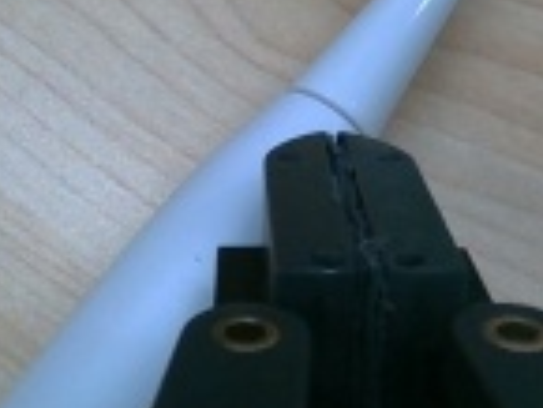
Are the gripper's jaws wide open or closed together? The gripper's jaws are closed together.
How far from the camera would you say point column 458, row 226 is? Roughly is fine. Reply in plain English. Looking through the camera, point column 458, row 226 is about 131 millimetres away.
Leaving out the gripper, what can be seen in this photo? A smooth white tapered object and a wood-grain surface
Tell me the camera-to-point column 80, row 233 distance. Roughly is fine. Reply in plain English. Along the camera's viewing axis, point column 80, row 233 is 131 millimetres out.
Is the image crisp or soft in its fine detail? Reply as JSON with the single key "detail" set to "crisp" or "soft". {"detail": "soft"}
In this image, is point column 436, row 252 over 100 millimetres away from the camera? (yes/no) no
